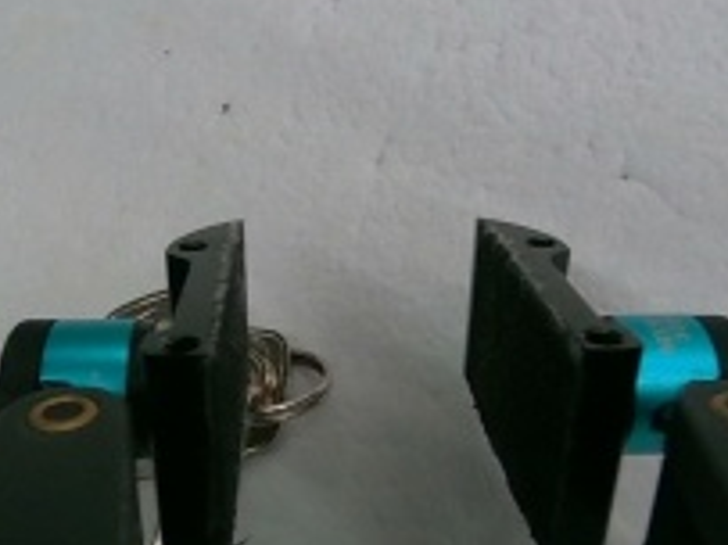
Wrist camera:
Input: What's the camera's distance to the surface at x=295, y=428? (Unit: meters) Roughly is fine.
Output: Roughly 0.12 metres
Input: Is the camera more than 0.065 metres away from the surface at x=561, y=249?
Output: Yes
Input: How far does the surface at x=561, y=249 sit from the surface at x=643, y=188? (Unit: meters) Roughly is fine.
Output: Roughly 0.03 metres
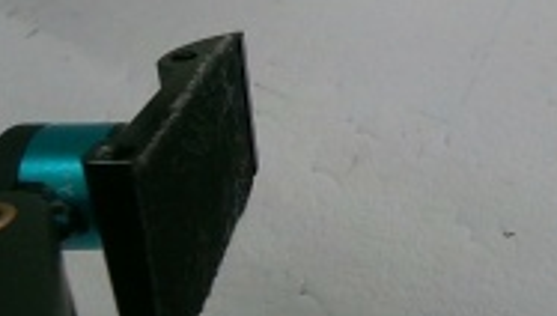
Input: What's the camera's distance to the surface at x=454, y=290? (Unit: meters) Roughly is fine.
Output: Roughly 0.17 metres
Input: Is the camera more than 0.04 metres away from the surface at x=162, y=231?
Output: Yes
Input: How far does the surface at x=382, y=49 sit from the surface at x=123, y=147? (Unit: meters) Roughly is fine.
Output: Roughly 0.15 metres
